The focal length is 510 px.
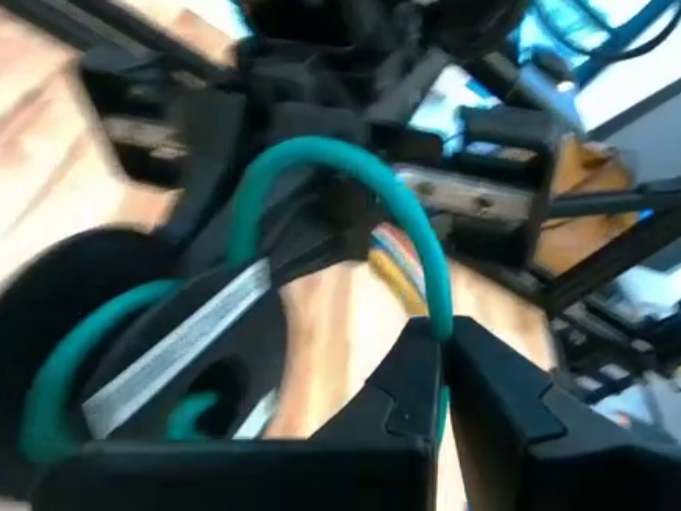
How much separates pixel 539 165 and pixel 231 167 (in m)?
0.10

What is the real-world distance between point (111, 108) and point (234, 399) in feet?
0.47

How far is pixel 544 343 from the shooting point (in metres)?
0.60

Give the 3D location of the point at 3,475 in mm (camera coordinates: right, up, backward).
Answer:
(-64, -42, -103)

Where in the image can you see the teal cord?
(430, 303)

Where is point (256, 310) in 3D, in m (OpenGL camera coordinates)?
(-0.018, -0.012, -0.115)

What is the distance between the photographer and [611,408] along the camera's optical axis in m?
0.75

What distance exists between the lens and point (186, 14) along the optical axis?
1.807 feet

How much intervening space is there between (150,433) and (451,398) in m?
0.05

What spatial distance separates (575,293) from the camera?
61.1 cm

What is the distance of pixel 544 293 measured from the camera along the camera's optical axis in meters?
0.64

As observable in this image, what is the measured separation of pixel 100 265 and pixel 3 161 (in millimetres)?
300

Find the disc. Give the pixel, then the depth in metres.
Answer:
(13, 327), 0.099 metres

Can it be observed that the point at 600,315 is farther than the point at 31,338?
Yes

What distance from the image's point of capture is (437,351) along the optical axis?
82 millimetres

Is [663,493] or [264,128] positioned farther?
[264,128]

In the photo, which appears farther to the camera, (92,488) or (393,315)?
(393,315)

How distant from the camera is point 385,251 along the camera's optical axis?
1.702 ft

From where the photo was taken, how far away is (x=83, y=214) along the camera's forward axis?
14.15 inches
